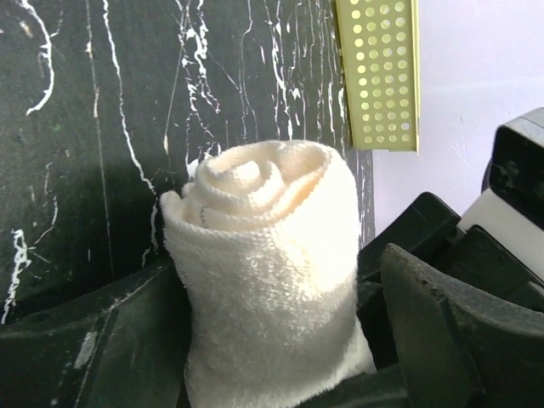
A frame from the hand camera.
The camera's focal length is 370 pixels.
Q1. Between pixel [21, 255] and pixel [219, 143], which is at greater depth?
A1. Pixel [219, 143]

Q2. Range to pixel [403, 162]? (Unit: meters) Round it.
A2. ~0.68m

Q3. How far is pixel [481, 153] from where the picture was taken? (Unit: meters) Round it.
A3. ~0.63m

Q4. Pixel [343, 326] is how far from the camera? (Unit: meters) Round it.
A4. ~0.12m

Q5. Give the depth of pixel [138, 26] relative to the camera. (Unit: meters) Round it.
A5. ~0.14m

